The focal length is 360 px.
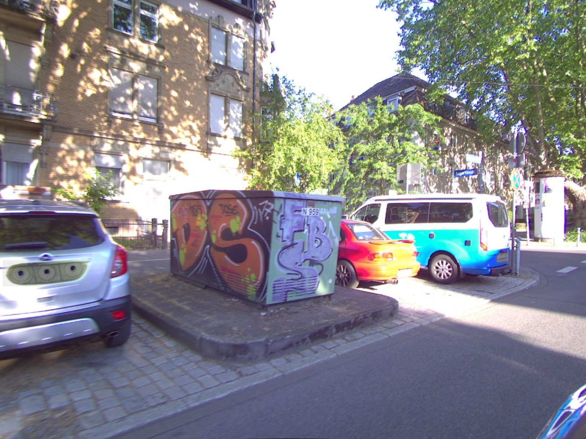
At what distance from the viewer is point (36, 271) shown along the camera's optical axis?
10.8ft

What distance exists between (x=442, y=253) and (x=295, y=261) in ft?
16.3

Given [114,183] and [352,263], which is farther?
[114,183]

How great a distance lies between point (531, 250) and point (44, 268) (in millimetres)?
17787

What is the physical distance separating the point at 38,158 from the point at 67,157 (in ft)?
3.09

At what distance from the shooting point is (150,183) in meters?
16.8

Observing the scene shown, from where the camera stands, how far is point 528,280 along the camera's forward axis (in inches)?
352

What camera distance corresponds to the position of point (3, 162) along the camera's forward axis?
13.2 metres

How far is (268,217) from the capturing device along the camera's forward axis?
4.90 m

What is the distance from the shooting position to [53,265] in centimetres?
337

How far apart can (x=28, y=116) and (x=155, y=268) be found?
949 cm

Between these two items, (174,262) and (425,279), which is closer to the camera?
(174,262)

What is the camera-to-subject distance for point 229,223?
553 centimetres

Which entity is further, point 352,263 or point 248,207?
point 352,263

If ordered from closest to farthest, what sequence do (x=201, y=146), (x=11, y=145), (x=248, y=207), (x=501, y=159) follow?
(x=248, y=207), (x=11, y=145), (x=201, y=146), (x=501, y=159)

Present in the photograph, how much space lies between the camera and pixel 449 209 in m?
8.81

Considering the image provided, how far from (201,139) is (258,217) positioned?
47.1 feet

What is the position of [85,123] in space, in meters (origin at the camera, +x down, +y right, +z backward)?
(-3.76, -8.49, -14.71)

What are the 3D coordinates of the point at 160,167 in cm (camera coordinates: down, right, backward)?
(-235, -623, -1702)

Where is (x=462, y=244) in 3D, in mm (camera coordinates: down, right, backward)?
(554, 3838, -8266)

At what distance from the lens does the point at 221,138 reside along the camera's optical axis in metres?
18.8

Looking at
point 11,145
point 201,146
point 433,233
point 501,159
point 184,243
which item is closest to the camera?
point 184,243

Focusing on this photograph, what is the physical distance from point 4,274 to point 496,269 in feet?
28.3
